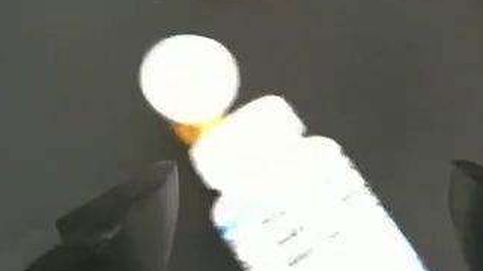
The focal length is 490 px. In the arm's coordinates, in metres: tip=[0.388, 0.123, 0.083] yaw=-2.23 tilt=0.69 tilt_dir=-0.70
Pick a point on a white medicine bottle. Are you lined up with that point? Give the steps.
White medicine bottle: at (307, 229)
Going straight down, the gripper lands at: (292, 201)
Gap right in the picture ≈ 0.005 m
Gap up in the picture ≈ -0.009 m
Picture right, in the arm's axes = (cos(yaw), sin(yaw)) = (cos(-2.23), sin(-2.23)) = (-0.612, -0.790)
Picture up, in the arm's axes = (-sin(yaw), cos(yaw)) = (0.790, -0.612)
Move = gap right * picture right + gap up * picture up = 0.005 * (-0.612, -0.790) + (-0.009) * (0.790, -0.612) = (-0.010, 0.002) m
Target = tip + move = (0.388, 0.123) + (-0.010, 0.002) = (0.378, 0.125) m
Distance to move = sqrt((-0.010)^2 + 0.002^2) = 0.010 m
Lined up (within 0.02 m)? 0.010 < 0.02, so yes
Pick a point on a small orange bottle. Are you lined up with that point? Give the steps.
Small orange bottle: at (188, 83)
Going straight down, the gripper lands at: (292, 201)
Gap right in the picture ≈ -0.032 m
Gap up in the picture ≈ 0.033 m
Picture right, in the arm's axes = (cos(yaw), sin(yaw)) = (cos(-2.23), sin(-2.23)) = (-0.612, -0.790)
Picture up, in the arm's axes = (-sin(yaw), cos(yaw)) = (0.790, -0.612)
Move = gap right * picture right + gap up * picture up = -0.032 * (-0.612, -0.790) + 0.033 * (0.790, -0.612) = (0.046, 0.005) m
Target = tip + move = (0.388, 0.123) + (0.046, 0.005) = (0.434, 0.128) m
Distance to move = sqrt(0.046^2 + 0.005^2) = 0.046 m
Lined up (within 0.02 m)? 0.046 >= 0.02, so no
